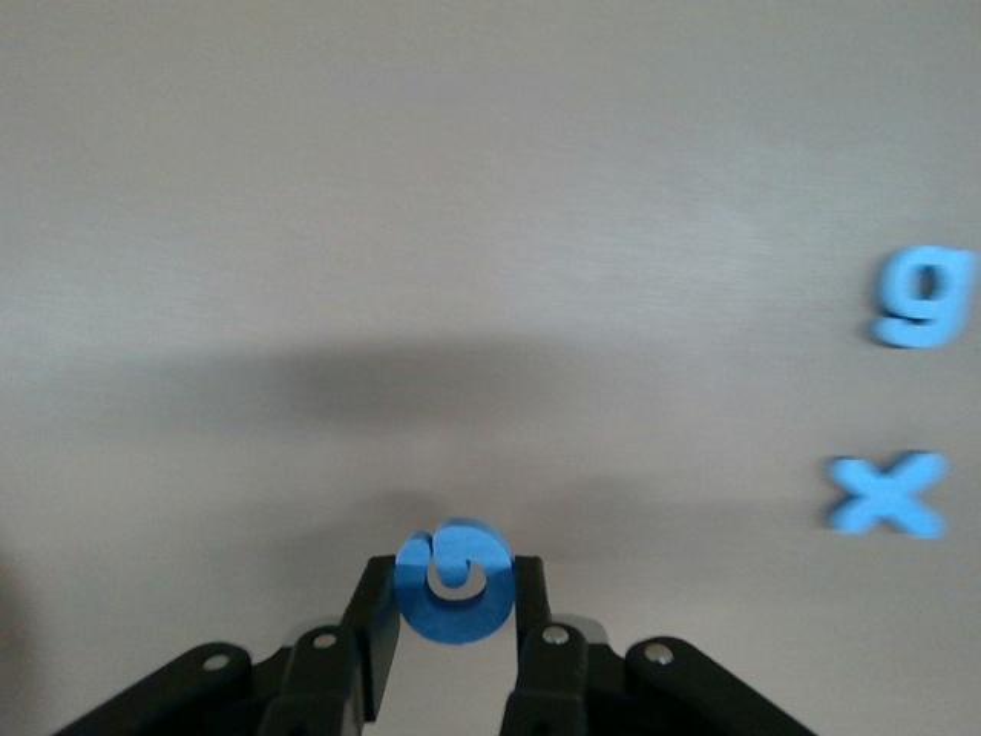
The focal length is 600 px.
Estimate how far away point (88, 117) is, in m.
0.21
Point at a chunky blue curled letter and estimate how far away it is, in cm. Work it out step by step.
Location: (462, 543)
Edge pixels: (454, 519), (454, 643)
Apparent span = 643 - 519 = 124 px
Real span ≈ 3.1 cm
Distance = focal length × real span / apparent span = 600 × 3.1 / 124 = 15.0 cm
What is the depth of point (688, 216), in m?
0.20
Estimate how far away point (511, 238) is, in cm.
20.1
